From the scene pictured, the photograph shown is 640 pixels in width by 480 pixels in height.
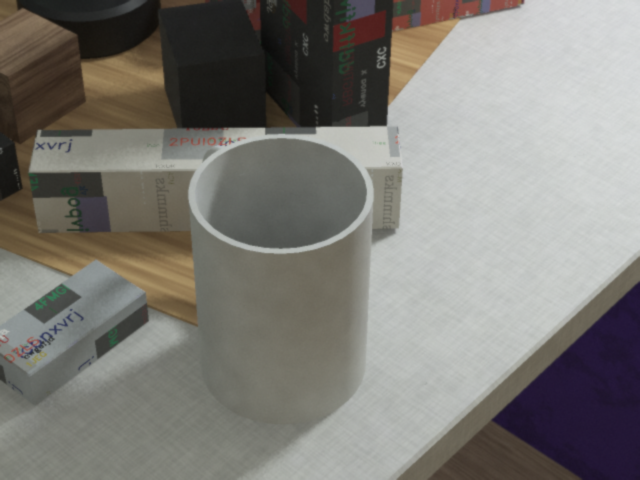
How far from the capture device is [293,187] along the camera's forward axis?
0.661m

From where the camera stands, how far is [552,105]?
850 millimetres

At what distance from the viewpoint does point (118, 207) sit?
743 millimetres

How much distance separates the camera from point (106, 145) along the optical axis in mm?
742

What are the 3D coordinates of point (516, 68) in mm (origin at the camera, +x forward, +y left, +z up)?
(880, -127, 111)

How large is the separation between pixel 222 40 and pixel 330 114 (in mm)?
78

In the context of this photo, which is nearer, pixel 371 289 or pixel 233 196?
pixel 233 196

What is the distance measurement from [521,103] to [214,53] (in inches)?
7.87

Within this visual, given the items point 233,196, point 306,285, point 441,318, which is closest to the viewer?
point 306,285

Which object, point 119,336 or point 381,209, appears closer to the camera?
point 119,336

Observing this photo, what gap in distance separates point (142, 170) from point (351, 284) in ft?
0.544

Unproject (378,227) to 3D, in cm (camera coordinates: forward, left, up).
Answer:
(75.8, -3.2, 0.7)

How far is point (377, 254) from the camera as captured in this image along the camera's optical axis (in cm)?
74.7

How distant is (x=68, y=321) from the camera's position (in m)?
0.675

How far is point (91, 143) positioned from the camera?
2.437 ft

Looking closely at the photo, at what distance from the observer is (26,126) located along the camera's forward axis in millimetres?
811

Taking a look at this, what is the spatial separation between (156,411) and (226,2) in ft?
0.911
